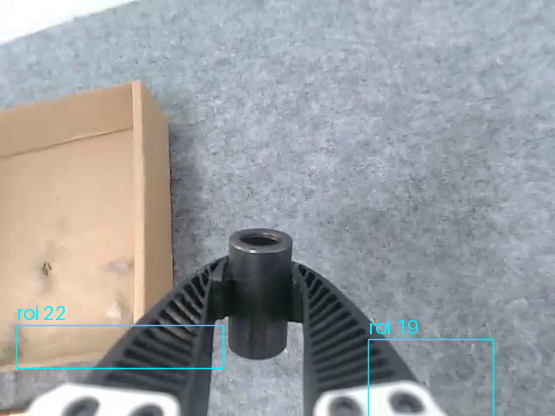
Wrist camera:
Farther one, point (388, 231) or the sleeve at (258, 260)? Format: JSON {"result": "point (388, 231)"}
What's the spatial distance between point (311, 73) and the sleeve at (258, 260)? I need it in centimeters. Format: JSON {"result_cm": 20.3}
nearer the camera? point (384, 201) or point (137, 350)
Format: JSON {"result": "point (137, 350)"}
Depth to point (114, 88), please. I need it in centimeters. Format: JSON {"result_cm": 25.9}
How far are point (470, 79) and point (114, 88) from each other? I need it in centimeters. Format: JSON {"result_cm": 23.3}
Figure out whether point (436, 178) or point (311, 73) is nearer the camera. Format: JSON {"result": "point (436, 178)"}
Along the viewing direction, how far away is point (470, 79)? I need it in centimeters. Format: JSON {"result_cm": 25.5}
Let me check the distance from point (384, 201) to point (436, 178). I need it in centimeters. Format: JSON {"result_cm": 3.3}
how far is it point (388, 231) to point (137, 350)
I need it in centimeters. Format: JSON {"result_cm": 15.8}
